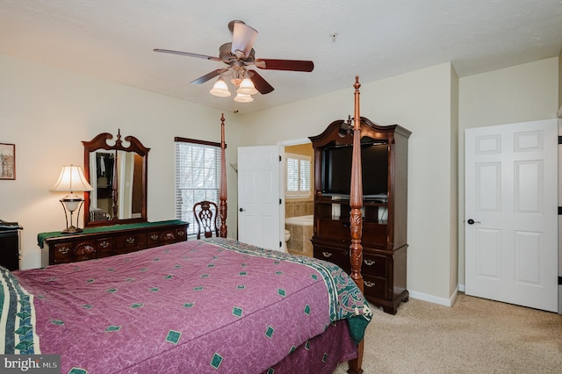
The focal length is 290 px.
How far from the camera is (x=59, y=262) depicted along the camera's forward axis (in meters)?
2.91

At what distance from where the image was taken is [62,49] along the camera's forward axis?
2.89 meters

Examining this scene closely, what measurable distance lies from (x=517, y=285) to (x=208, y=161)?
4.57 metres

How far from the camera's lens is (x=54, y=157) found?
3342mm

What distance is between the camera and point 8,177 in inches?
119

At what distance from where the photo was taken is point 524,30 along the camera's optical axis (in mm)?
2551

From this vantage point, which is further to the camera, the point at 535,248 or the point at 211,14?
the point at 535,248

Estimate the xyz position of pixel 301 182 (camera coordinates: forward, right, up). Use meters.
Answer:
(6.73, 0.49, 0.11)

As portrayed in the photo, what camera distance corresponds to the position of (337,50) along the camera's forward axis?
2932 millimetres

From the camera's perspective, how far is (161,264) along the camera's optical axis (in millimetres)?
1949

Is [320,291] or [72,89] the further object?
[72,89]

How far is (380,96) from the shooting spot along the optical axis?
3.74 m

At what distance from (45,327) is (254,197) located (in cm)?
381

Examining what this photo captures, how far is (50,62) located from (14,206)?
164cm

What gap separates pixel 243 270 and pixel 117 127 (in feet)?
10.4

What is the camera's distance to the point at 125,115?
393 cm

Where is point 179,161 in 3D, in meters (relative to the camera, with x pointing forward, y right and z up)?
(4.54, -1.62, 0.41)

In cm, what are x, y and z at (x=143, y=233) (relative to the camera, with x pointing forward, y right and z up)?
(361, -174, -58)

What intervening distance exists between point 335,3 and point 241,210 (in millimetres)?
3434

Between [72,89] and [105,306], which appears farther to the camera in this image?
[72,89]

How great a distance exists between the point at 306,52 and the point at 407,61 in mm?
1154

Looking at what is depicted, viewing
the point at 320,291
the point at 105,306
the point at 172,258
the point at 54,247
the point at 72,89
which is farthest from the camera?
the point at 72,89

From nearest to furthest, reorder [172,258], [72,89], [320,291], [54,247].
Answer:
[320,291] < [172,258] < [54,247] < [72,89]
